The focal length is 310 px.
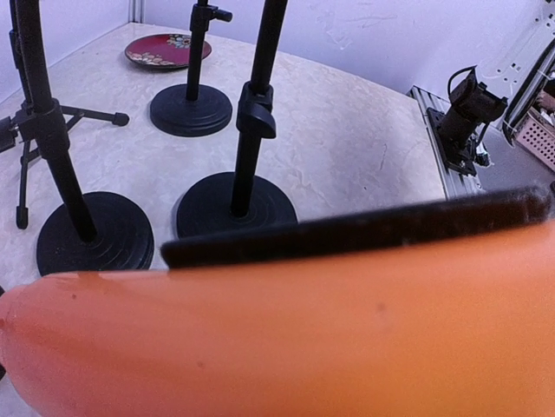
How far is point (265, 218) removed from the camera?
0.283m

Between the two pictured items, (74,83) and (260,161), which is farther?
(74,83)

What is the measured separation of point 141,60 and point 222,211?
363 millimetres

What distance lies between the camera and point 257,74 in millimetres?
167

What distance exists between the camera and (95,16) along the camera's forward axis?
1.641 feet

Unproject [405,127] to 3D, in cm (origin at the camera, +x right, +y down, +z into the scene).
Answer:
(22.8, -14.7, 50.6)

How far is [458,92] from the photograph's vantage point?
444 millimetres

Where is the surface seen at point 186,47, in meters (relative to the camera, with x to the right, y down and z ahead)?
(-0.175, -0.309, 0.515)

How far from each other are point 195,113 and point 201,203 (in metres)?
0.146

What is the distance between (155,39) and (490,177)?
69.4cm

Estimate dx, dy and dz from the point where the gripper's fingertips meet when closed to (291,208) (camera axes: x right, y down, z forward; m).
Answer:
(0.012, -0.051, 0.205)

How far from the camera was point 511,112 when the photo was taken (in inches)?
24.51

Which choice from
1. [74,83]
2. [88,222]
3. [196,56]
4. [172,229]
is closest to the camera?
[88,222]

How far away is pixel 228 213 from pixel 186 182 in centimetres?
6.9

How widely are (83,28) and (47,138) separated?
1.857 ft

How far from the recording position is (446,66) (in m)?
0.606

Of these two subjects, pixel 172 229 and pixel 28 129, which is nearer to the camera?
pixel 28 129

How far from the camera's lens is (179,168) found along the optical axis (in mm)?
322

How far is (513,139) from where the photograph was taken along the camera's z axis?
633 millimetres

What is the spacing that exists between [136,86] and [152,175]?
201 millimetres

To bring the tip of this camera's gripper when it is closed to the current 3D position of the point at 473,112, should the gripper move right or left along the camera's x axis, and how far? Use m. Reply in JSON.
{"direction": "right", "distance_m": 0.333}

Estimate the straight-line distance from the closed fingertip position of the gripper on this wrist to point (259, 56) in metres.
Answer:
0.152

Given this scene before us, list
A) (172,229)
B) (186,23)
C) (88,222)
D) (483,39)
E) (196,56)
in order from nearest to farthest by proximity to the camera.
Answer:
(88,222)
(172,229)
(196,56)
(483,39)
(186,23)

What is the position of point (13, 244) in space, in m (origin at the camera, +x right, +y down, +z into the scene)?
(-0.253, 0.034, 0.214)

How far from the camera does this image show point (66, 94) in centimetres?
36.9

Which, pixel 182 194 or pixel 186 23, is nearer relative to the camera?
pixel 182 194
